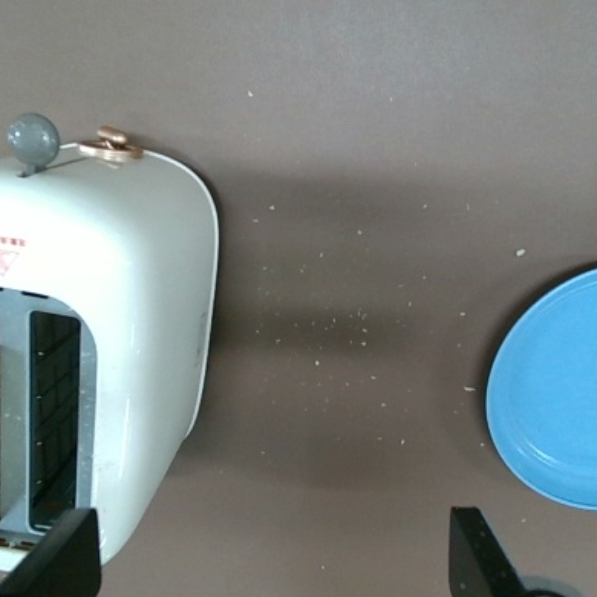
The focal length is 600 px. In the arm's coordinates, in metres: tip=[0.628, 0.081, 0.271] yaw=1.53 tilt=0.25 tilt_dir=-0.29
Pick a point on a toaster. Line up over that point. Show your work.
Toaster: at (109, 320)
Going straight down, the gripper lands at: (324, 254)
Offset right in the picture ~ -0.093 m
Offset up in the picture ~ 0.012 m, ignoring height (the point only appears below the landing spot because of the viewpoint)
Picture right, in the arm's axes = (cos(yaw), sin(yaw)) = (cos(1.53), sin(1.53)) = (0.041, 0.999)
Picture up, in the arm's axes = (-sin(yaw), cos(yaw)) = (-0.999, 0.041)
Move = offset right * picture right + offset up * picture up = -0.093 * (0.041, 0.999) + 0.012 * (-0.999, 0.041) = (-0.016, -0.092) m
Target = tip + move = (0.628, 0.081) + (-0.016, -0.092) = (0.612, -0.011) m
Distance to move = sqrt((-0.016)**2 + (-0.092)**2) = 0.093 m
Lined up already (within 0.02 m)? 0.093 >= 0.02, so no
